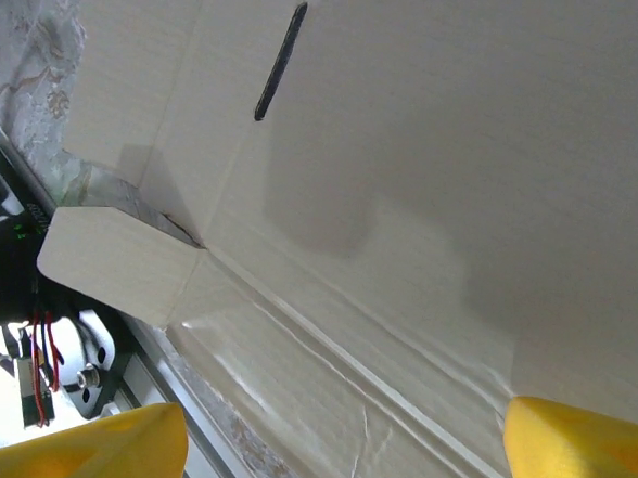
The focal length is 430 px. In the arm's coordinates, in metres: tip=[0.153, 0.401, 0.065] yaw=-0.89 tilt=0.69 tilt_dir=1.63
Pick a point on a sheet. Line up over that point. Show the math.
Sheet: pixel (481, 163)
Spot straight below the gripper: (428, 364)
Gap right in the picture ≈ 0.018 m
Gap up in the picture ≈ 0.060 m
Picture right, in the arm's axes = (cos(yaw), sin(yaw)) = (cos(-0.89), sin(-0.89)) = (0.629, -0.777)
Picture up, in the arm's axes = (-sin(yaw), cos(yaw)) = (0.777, 0.629)
Move = gap right · picture right + gap up · picture up = 0.018 · (0.629, -0.777) + 0.060 · (0.777, 0.629) = (0.058, 0.024) m
Goal = tip + move = (0.153, 0.401) + (0.058, 0.024) = (0.211, 0.425) m
Distance to move = √(0.058² + 0.024²) = 0.063 m
Lined up to begin with (within 0.02 m)? 0.063 ≥ 0.02, so no
